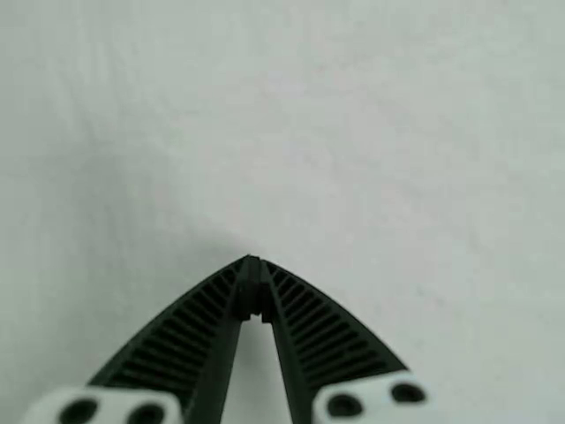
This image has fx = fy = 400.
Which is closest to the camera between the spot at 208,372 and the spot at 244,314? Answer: spot at 208,372
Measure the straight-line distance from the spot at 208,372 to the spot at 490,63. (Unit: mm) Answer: 133
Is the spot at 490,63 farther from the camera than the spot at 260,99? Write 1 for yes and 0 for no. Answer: 0
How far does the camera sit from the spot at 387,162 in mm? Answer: 143
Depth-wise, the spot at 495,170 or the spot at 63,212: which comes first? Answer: spot at 495,170
